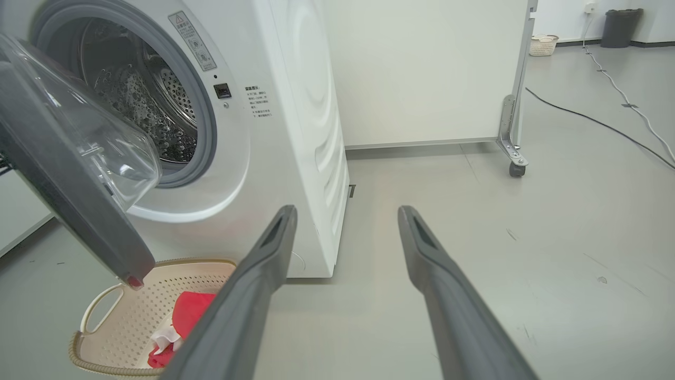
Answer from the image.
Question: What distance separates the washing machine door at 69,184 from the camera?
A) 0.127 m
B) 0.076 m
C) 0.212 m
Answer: C)

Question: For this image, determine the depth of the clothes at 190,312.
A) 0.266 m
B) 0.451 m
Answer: B)

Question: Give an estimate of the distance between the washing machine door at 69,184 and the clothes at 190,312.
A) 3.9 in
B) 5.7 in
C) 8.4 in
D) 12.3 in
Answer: D)

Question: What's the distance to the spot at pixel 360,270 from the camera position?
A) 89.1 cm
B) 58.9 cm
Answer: B)

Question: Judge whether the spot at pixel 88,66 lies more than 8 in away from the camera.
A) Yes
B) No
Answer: A)

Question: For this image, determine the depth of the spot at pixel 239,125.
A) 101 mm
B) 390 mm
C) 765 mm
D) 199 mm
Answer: B)

